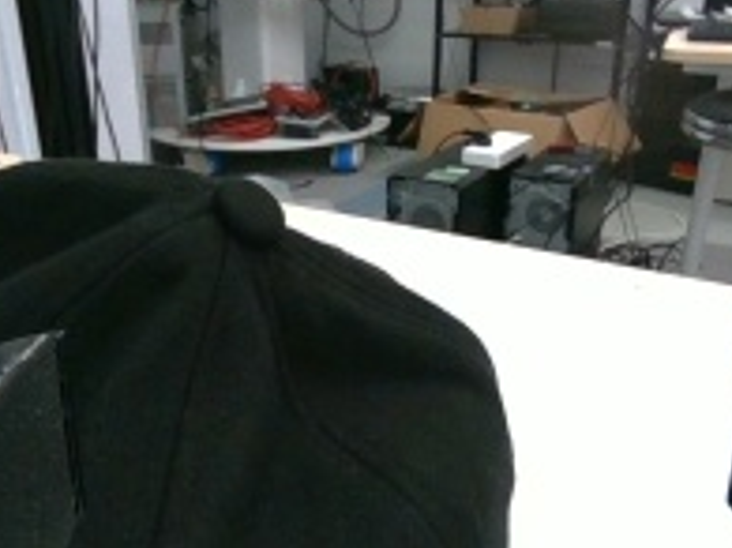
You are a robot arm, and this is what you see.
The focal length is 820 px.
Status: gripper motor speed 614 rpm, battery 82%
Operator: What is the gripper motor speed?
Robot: 614 rpm
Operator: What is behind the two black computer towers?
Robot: an open cardboard box
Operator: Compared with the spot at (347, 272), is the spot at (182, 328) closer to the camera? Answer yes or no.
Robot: yes
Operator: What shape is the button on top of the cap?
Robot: round
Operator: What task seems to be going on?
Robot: handling a black cap
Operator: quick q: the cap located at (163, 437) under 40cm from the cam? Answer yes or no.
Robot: yes
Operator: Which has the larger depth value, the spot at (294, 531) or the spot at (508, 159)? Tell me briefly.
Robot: Farther: the spot at (508, 159)
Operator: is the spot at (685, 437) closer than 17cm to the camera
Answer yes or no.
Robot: no
